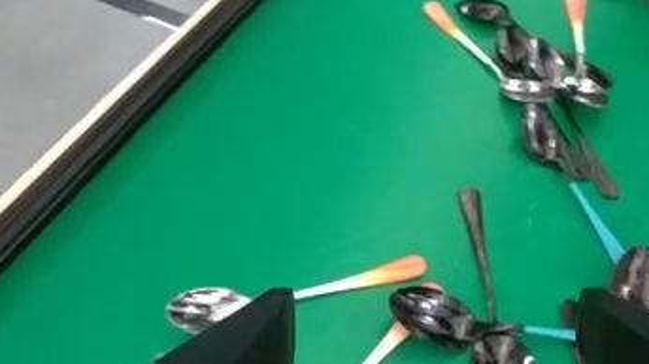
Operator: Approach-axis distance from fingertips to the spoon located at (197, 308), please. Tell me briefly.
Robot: 23.0 centimeters forward.
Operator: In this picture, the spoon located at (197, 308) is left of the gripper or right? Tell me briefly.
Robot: Left, that's it.
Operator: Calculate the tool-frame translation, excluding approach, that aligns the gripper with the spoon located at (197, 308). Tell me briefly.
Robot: You'd move 12.3 centimeters left and 12.7 centimeters down.
